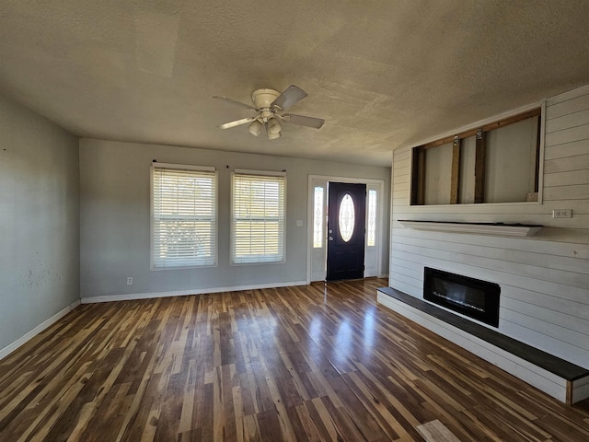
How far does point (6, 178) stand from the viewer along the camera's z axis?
2441 millimetres

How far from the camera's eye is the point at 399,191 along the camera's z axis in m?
4.12

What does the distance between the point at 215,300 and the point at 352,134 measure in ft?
11.2

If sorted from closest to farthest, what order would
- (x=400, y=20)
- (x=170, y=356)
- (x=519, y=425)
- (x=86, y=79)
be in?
(x=400, y=20), (x=519, y=425), (x=86, y=79), (x=170, y=356)

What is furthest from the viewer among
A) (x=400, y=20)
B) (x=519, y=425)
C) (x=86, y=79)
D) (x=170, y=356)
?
(x=170, y=356)

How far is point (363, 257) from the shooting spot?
568cm

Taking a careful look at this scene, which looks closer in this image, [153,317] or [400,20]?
[400,20]

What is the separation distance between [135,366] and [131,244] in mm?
2342

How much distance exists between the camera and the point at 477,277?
2916 mm

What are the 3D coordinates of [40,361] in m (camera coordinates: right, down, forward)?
(-2.47, 1.37, 2.38)

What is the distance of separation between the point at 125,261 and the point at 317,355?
11.4 feet

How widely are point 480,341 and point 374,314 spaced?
4.38ft

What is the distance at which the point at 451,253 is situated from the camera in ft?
10.6

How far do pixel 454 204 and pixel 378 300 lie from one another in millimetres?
1922

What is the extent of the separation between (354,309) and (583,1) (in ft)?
11.9

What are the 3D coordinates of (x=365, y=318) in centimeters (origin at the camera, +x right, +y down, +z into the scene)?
(103, 140, 351)

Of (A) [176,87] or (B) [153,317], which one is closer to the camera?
(A) [176,87]

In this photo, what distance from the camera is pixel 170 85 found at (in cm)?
216

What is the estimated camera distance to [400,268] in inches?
160

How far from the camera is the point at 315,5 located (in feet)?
4.34

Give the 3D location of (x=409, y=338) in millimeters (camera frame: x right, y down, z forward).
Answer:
(1388, 1421, 2955)

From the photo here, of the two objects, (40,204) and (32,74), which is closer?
(32,74)

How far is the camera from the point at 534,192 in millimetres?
2512
